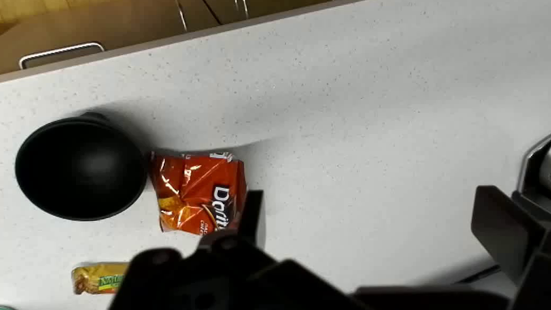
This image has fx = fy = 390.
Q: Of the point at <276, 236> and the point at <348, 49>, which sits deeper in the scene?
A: point at <276, 236>
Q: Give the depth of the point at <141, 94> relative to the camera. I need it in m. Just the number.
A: 0.460
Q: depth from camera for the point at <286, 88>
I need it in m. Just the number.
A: 0.499
